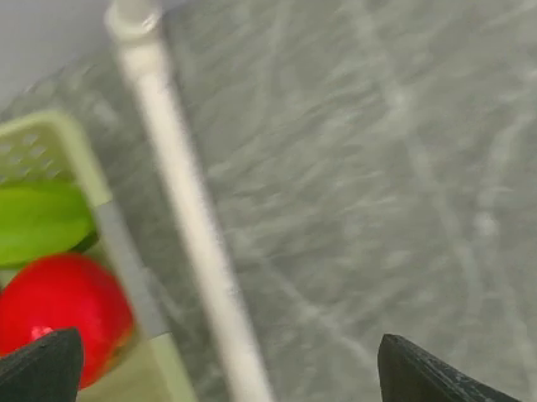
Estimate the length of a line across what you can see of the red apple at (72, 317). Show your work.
True size ≈ 7.2 cm
Edges: (3, 289), (125, 339)
Apparent size = √((125 − 3)² + (339 − 289)²) = 132 px
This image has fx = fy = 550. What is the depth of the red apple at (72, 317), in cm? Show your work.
Distance = focal length × true size ÷ apparent size = 550 × 7.2 ÷ 132 = 30.0 cm
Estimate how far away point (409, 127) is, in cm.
42.2
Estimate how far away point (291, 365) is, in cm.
37.8
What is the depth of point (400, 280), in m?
0.397
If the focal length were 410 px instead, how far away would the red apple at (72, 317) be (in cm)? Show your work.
Distance = focal length × true size ÷ apparent size = 410 × 7.2 ÷ 132 = 22.4 cm
